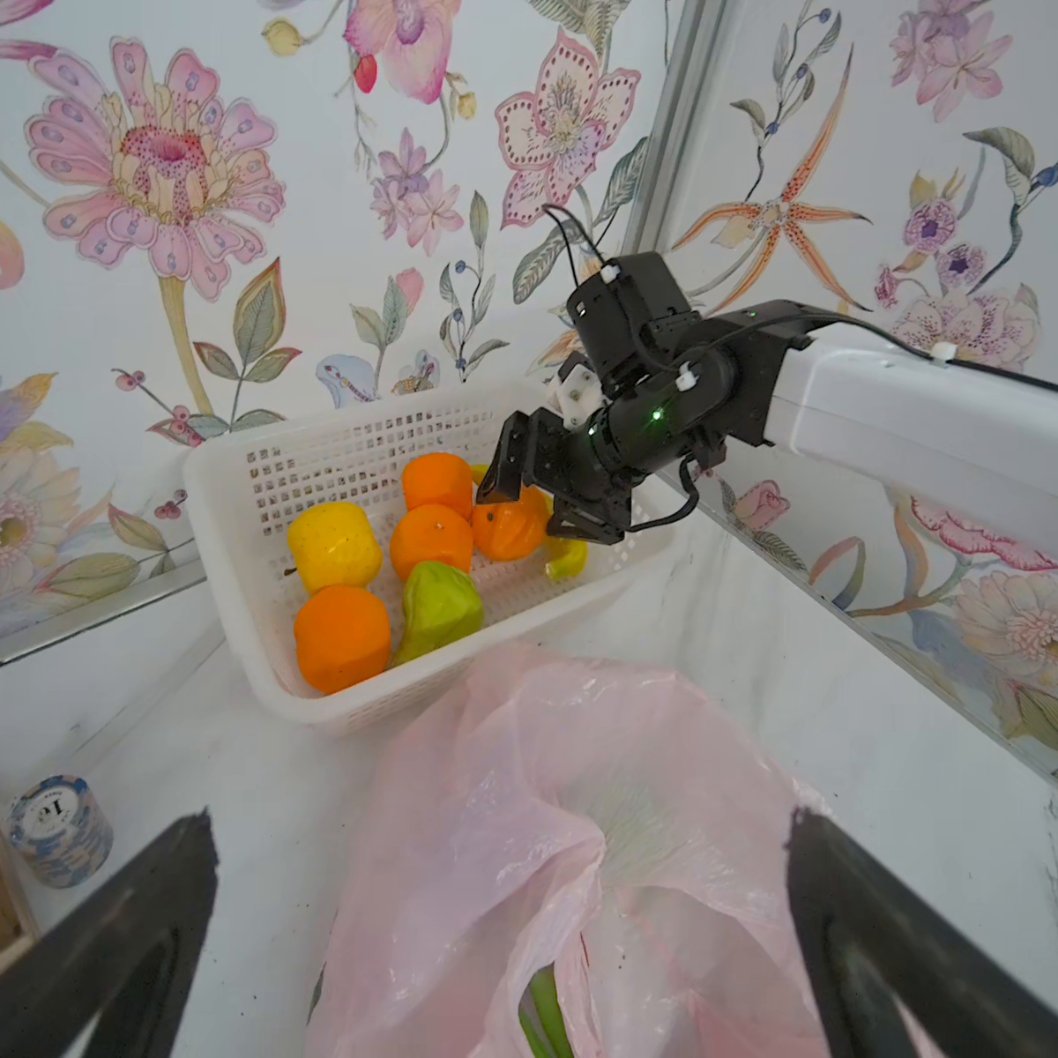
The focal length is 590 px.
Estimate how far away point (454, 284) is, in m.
0.589
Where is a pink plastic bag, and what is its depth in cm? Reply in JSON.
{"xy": [572, 831], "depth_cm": 27.6}
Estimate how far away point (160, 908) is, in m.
0.081
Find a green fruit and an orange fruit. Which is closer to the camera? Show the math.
Green fruit: pixel (443, 600), depth ≈ 44.1 cm
Orange fruit: pixel (431, 538), depth ≈ 49.8 cm
Compare the depths: 44.1 < 49.8
Answer: green fruit
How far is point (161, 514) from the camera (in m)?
0.511
